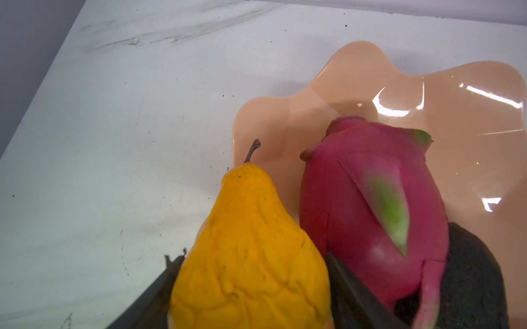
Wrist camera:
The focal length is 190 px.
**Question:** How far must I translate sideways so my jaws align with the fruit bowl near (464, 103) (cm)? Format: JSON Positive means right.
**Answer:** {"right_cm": 15.6}

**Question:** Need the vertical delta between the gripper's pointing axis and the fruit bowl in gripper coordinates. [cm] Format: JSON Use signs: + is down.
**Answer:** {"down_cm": -6.2}

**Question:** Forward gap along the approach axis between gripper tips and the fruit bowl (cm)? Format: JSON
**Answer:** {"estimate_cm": 8.0}

